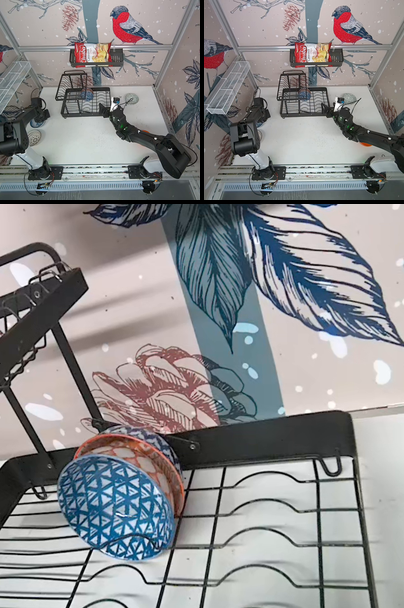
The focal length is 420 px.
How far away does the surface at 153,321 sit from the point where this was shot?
53.6 cm

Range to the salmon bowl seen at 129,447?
37.3 cm

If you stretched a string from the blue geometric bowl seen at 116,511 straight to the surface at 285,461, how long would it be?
17.5 cm

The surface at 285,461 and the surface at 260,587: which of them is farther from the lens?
the surface at 285,461

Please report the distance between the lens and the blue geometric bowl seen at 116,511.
39.1 cm

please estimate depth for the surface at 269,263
47.6 cm

